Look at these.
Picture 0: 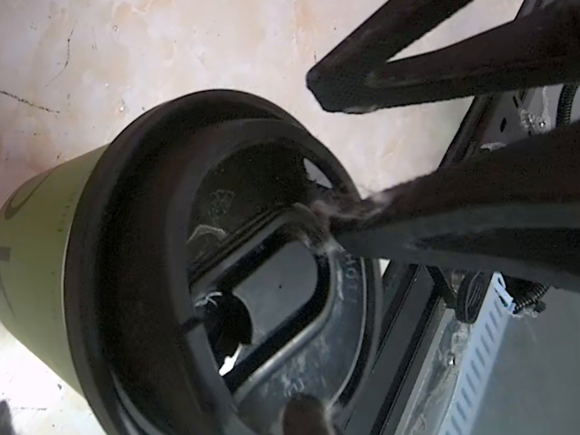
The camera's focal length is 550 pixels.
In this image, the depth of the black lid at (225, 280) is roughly 123 millimetres.
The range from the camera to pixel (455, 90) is 156 millimetres.
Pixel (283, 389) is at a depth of 131 millimetres.
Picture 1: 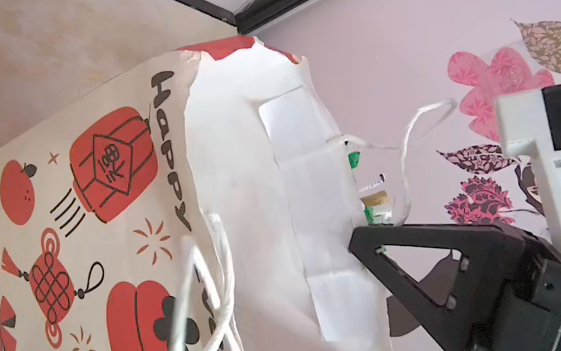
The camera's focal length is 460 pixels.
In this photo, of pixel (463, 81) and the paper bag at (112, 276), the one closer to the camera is the paper bag at (112, 276).
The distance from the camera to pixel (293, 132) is 310 millimetres.
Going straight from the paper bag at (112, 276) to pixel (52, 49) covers 313 millimetres.
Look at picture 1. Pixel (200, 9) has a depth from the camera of 726 millimetres.
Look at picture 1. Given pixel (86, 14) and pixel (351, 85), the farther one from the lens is pixel (351, 85).
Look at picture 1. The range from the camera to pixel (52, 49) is 435 millimetres.
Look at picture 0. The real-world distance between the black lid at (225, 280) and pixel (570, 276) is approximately 68 millimetres.
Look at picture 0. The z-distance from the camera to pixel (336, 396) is 147 millimetres.
